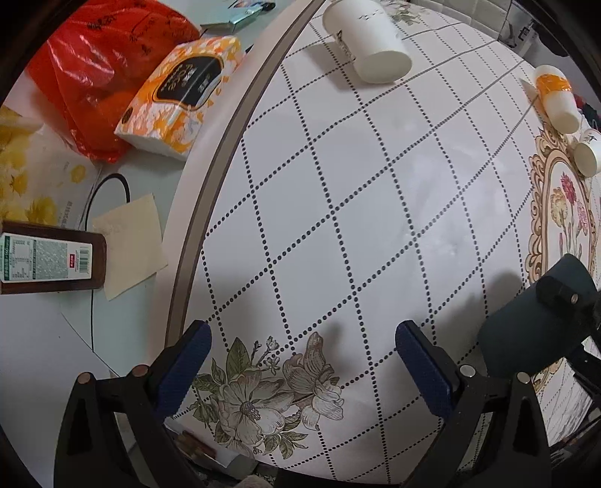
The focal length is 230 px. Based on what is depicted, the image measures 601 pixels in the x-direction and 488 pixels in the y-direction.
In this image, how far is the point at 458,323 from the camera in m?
0.15

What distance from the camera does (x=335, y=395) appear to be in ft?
0.54

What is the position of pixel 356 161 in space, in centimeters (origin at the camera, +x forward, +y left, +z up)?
(17.1, -4.3, 7.5)

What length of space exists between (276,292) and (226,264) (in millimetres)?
48

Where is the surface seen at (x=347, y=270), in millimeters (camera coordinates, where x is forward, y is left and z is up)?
(169, -34, -11)

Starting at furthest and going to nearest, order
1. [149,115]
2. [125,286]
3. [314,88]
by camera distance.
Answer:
[125,286] → [314,88] → [149,115]

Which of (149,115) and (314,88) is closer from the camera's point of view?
(149,115)

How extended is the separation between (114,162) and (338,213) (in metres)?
0.28

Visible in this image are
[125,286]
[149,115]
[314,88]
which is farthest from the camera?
[125,286]

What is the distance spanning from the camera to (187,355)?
0.08m

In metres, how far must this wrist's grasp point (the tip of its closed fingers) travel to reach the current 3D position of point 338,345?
0.06

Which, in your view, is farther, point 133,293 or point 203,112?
point 133,293

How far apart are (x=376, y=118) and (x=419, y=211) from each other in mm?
90

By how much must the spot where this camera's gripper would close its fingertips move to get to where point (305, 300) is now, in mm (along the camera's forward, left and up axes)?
(42, -3, 0)

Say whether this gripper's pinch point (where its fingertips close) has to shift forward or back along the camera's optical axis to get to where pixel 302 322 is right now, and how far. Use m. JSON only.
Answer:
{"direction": "forward", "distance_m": 0.041}

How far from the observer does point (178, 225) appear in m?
0.19

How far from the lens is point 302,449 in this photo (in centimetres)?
16.5

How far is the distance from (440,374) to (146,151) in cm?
31.7

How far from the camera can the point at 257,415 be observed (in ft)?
0.57

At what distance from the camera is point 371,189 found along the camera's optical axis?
0.17 meters

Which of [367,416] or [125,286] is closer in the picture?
[367,416]

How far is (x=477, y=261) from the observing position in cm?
15.3

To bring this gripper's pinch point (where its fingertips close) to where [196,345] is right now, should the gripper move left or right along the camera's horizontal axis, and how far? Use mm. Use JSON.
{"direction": "left", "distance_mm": 48}

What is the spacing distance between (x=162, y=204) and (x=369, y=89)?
0.23m

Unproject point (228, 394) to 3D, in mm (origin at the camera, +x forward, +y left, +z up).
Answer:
(178, 68, -129)

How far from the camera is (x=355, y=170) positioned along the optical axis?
0.561 ft

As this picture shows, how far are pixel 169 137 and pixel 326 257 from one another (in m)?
0.17
